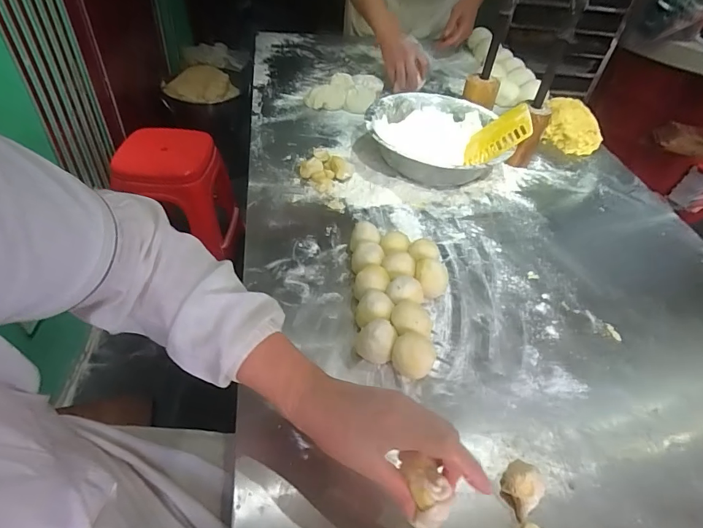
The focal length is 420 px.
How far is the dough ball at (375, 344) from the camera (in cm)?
50.7
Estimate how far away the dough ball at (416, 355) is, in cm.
50.0
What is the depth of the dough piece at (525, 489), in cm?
41.5
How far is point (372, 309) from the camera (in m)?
0.522
